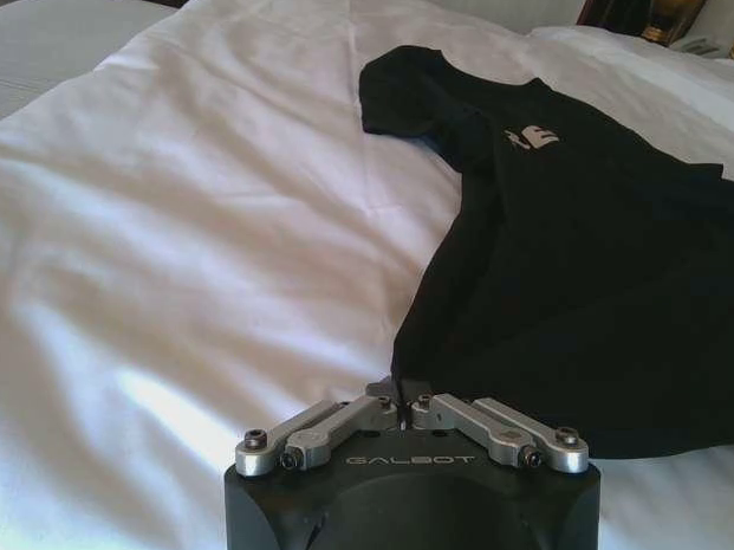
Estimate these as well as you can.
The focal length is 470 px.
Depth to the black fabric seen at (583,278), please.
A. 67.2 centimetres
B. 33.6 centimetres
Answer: B.
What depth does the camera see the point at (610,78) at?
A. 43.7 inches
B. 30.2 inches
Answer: A.
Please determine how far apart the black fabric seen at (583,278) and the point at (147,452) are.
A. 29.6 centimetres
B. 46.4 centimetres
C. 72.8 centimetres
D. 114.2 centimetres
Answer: A.
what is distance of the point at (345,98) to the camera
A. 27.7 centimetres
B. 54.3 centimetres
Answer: B.
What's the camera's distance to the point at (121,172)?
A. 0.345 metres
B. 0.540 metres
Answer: A.
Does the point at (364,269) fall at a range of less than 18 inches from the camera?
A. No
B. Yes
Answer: B.
